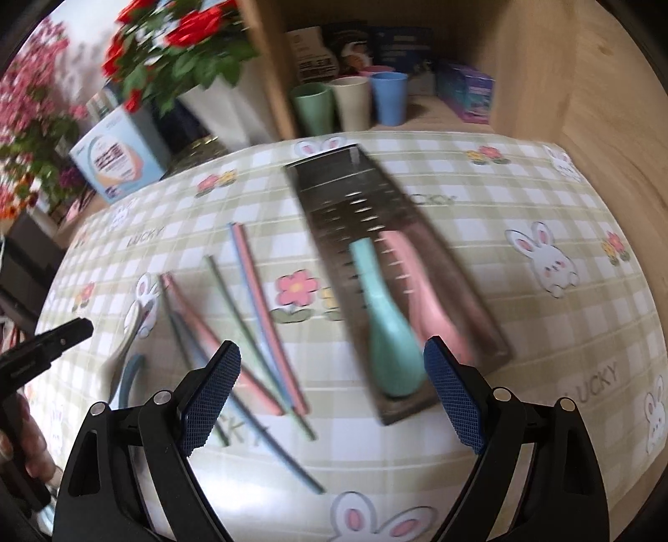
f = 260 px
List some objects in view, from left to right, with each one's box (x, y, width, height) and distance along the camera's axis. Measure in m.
- pink straw: [161, 273, 124, 143], 0.228 m
- blue straw: [173, 313, 152, 181], 0.213 m
- green straw: [203, 256, 114, 185], 0.220 m
- dark brown plastic tray: [286, 145, 225, 280], 0.298 m
- green cup: [291, 83, 43, 53], 0.355 m
- beige cup: [329, 76, 42, 56], 0.364 m
- teal plastic spoon: [349, 238, 77, 160], 0.173 m
- blue cup: [371, 72, 37, 54], 0.363 m
- pink plastic spoon: [380, 231, 93, 134], 0.185 m
- purple box: [437, 60, 57, 64], 0.359 m

